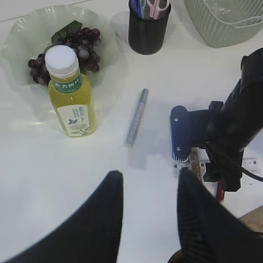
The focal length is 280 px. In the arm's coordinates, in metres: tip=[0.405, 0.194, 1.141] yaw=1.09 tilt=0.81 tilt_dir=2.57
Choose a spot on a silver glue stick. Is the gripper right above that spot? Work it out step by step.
Silver glue stick: at (135, 117)
Going straight down, the gripper lands at: (125, 234)
Error right in the image ≈ 0.011 m
Error up in the image ≈ 0.209 m
Image right, in the arm's axes = (cos(yaw), sin(yaw)) = (cos(1.09), sin(1.09)) = (0.462, 0.887)
Image up, in the arm's axes = (-sin(yaw), cos(yaw)) = (-0.887, 0.462)
Move = error right × image right + error up × image up = 0.011 × (0.462, 0.887) + 0.209 × (-0.887, 0.462) = (-0.180, 0.106) m
New position = tip + move = (0.405, 0.194) + (-0.180, 0.106) = (0.225, 0.300) m
Length of the move = √((-0.180)² + 0.106²) = 0.209 m
Lined up (within 0.02 m)? 0.209 ≥ 0.02, so no
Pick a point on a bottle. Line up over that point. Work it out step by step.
Bottle: at (71, 96)
Going straight down, the gripper lands at: (125, 234)
Error right in the image ≈ -0.088 m
Error up in the image ≈ 0.174 m
Image right, in the arm's axes = (cos(yaw), sin(yaw)) = (cos(1.09), sin(1.09)) = (0.462, 0.887)
Image up, in the arm's axes = (-sin(yaw), cos(yaw)) = (-0.887, 0.462)
Move = error right × image right + error up × image up = -0.088 × (0.462, 0.887) + 0.174 × (-0.887, 0.462) = (-0.195, 0.002) m
New position = tip + move = (0.405, 0.194) + (-0.195, 0.002) = (0.210, 0.196) m
Length of the move = √((-0.195)² + 0.002²) = 0.195 m
Lined up already (within 0.02 m)? 0.195 ≥ 0.02, so no
